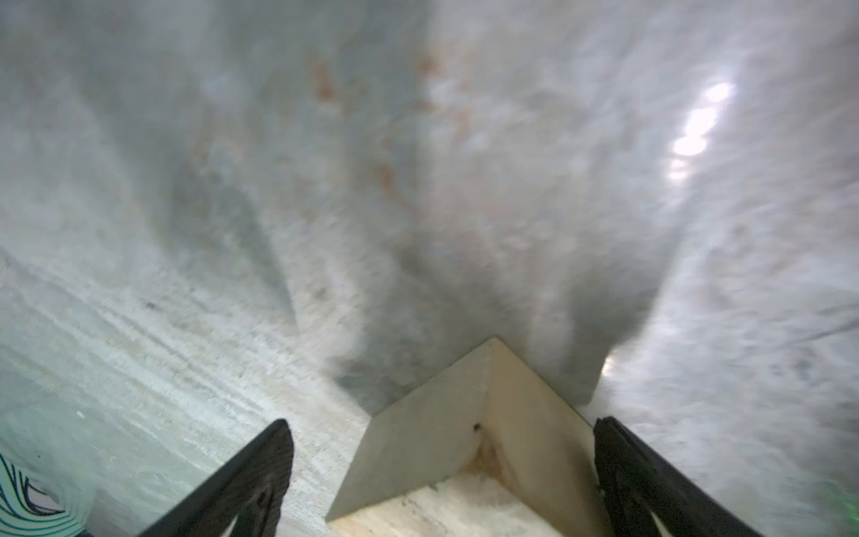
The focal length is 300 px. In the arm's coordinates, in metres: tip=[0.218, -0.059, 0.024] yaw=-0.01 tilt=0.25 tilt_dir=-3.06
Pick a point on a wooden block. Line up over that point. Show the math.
Wooden block: pixel (475, 455)
Going straight down, the gripper lands at: (439, 437)
Offset right in the image ≈ 0.013 m
Offset up in the image ≈ 0.020 m (measured in the arm's xy plane; from this camera angle, the point appears below the landing spot)
Image right, in the arm's axes = (cos(yaw), sin(yaw)) = (cos(-0.01), sin(-0.01)) = (1.000, -0.010)
Image up, in the arm's axes = (-sin(yaw), cos(yaw)) = (0.010, 1.000)
Move = offset right × image right + offset up × image up = 0.013 × (1.000, -0.010) + 0.020 × (0.010, 1.000) = (0.013, 0.020) m
New position = tip + move = (0.218, -0.059) + (0.013, 0.020) = (0.231, -0.039) m
Distance to move = √(0.013² + 0.020²) = 0.024 m
Lined up before moving (within 0.02 m)? 0.024 ≥ 0.02, so no
